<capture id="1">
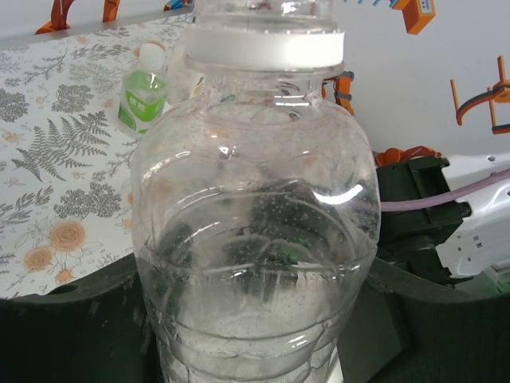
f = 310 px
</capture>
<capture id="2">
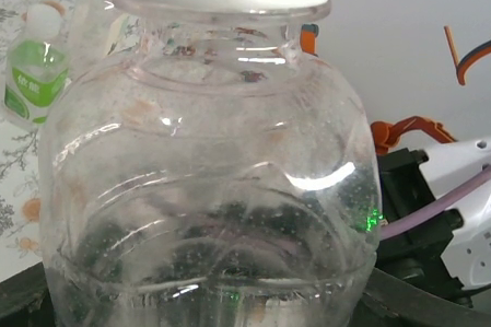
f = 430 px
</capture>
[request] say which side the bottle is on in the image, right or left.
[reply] left
